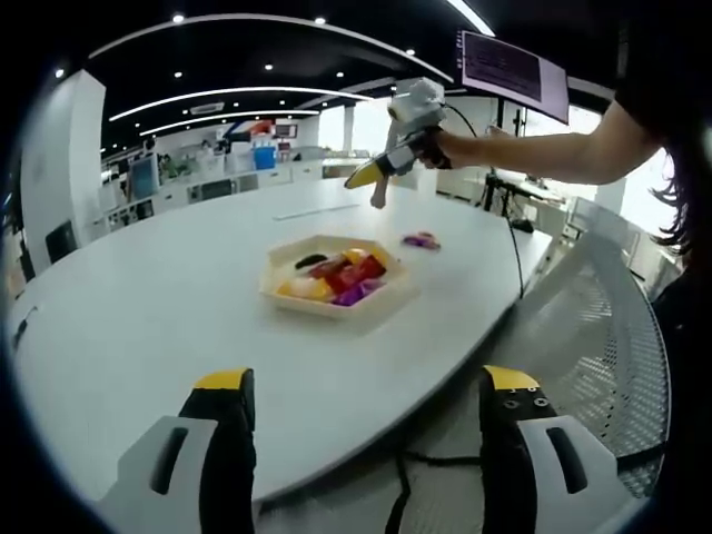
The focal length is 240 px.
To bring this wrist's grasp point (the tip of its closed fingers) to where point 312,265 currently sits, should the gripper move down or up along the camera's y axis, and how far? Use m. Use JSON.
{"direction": "up", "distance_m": 0.058}

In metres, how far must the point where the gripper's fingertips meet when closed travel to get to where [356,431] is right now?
0.087

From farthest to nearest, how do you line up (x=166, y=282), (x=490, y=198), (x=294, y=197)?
(x=490, y=198)
(x=294, y=197)
(x=166, y=282)

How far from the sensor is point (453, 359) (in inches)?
9.00

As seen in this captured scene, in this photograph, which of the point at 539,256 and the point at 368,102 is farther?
the point at 368,102

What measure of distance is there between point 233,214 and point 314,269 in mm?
543

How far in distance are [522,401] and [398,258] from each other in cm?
37.3

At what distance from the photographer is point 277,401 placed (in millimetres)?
176

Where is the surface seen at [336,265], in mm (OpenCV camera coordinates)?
(-41, -7, 329)

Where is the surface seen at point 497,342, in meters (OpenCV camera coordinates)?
(0.172, 0.093, 0.261)

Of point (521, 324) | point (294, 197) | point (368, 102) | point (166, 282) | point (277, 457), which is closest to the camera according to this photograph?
point (277, 457)

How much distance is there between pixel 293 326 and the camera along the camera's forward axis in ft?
0.866

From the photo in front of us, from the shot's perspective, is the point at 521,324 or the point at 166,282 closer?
the point at 521,324

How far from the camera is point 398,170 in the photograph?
309mm

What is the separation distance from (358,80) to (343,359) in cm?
588.3

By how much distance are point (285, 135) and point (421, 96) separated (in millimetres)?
5603

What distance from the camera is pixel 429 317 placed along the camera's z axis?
29.1cm

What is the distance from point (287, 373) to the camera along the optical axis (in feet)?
0.673

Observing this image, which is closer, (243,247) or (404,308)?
(404,308)

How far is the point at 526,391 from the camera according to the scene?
0.076 m

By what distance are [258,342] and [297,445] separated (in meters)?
0.129

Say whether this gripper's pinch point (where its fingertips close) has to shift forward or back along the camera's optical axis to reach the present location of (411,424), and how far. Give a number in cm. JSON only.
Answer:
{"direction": "forward", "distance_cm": 5.3}

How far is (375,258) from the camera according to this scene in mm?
368

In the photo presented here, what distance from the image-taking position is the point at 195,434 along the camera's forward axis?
1.91 inches

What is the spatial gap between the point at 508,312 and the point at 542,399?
28.8cm

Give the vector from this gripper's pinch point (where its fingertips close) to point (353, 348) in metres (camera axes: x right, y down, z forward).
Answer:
(-0.011, 0.033, 0.117)

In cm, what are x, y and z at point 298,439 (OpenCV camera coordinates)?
(-5.3, 13.5, 14.6)
